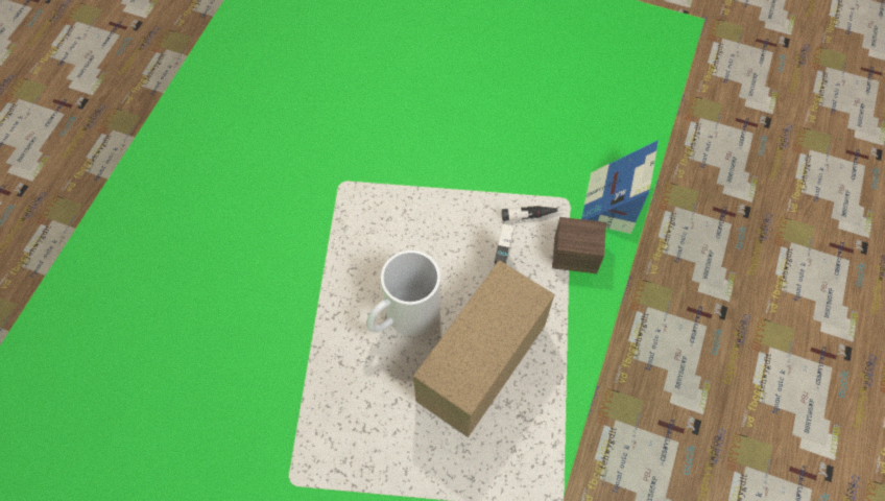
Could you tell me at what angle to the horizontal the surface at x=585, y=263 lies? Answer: about 90 deg
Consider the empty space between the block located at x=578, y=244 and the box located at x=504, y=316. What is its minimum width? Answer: about 8 cm
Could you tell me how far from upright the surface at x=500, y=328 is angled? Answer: about 90 deg
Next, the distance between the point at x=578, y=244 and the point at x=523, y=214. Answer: about 11 cm
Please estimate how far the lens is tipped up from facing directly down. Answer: about 26 deg
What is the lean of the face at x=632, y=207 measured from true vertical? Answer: about 0 deg
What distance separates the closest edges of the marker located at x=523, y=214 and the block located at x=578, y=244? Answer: about 3 cm
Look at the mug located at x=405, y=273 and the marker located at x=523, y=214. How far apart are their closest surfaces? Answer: about 15 cm
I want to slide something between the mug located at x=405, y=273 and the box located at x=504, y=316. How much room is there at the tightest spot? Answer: about 4 cm
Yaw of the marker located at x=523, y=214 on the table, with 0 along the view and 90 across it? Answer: about 84 deg
